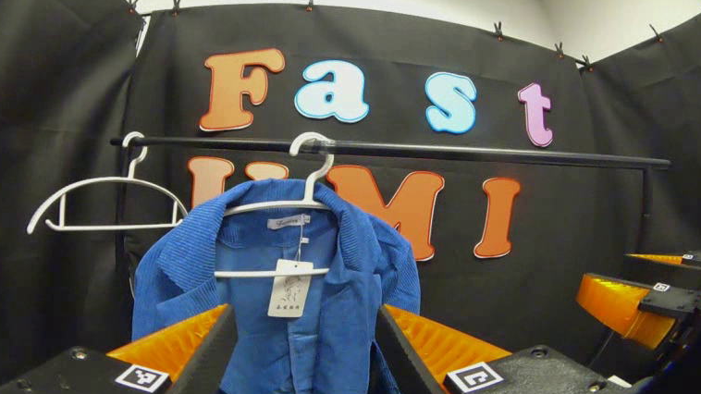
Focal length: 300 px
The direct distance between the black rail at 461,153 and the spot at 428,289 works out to seventy-three centimetres.
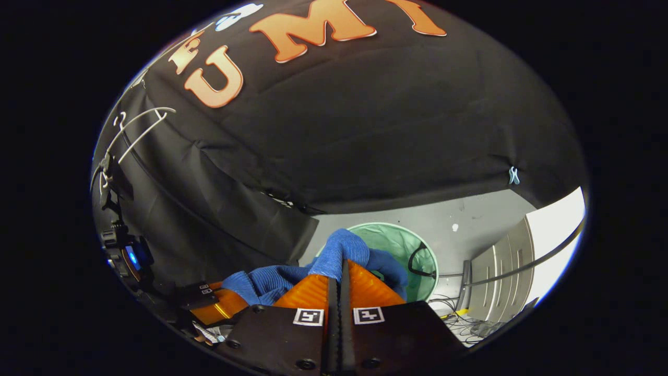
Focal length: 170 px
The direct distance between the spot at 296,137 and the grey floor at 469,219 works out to one hundred eighteen centimetres.
